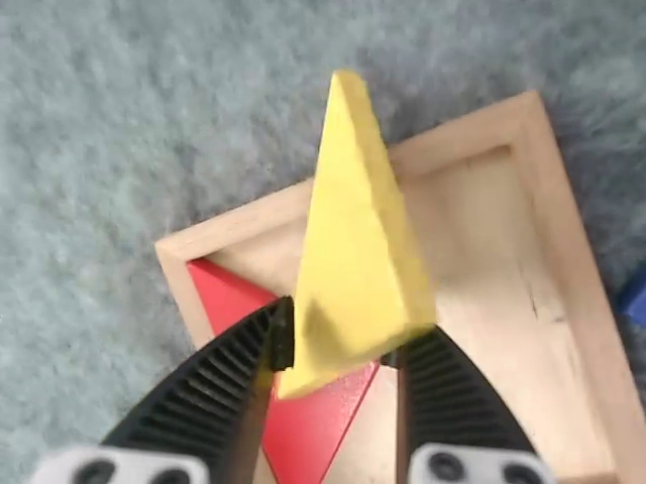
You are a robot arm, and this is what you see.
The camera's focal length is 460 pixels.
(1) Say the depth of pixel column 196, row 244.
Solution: 151 millimeters
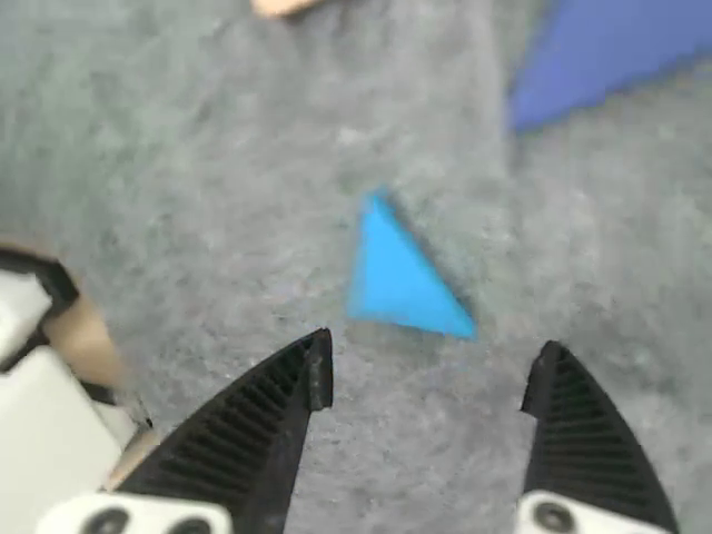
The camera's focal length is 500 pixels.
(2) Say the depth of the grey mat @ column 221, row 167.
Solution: 134 millimeters
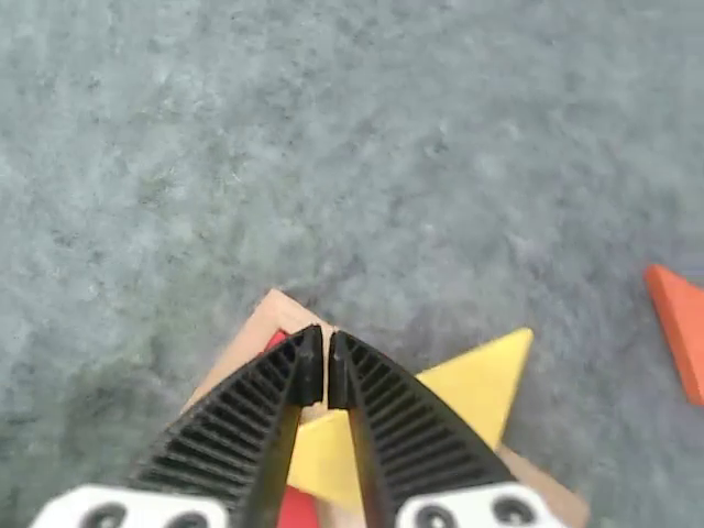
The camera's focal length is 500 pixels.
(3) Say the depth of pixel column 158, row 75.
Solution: 192 millimeters
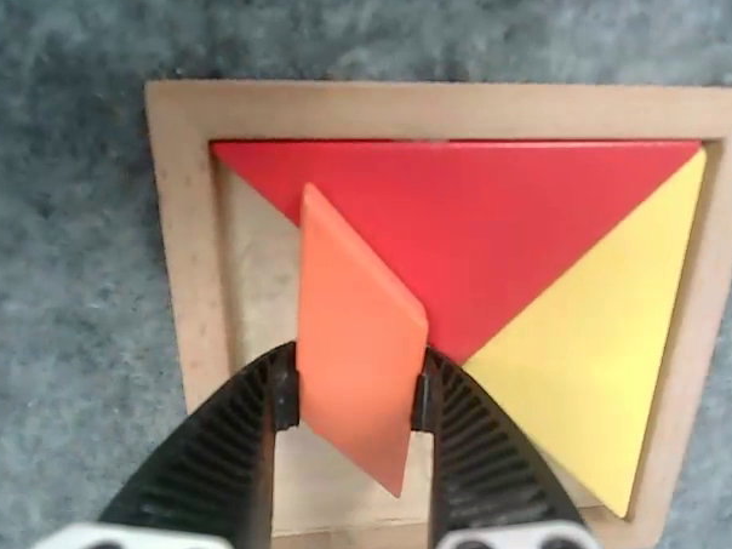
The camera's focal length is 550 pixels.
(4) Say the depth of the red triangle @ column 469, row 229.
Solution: 118 millimeters
